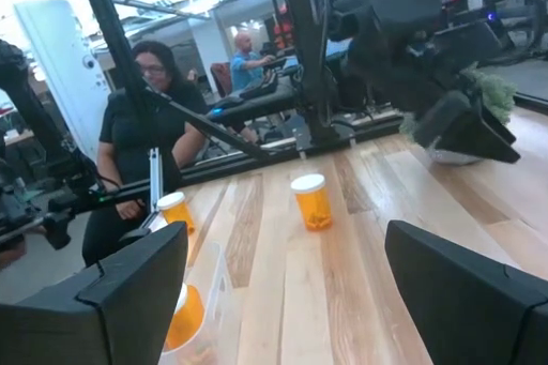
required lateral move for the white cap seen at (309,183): right
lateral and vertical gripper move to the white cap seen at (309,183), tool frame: 6 centimetres right, 11 centimetres down
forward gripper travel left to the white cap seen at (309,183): 32 centimetres
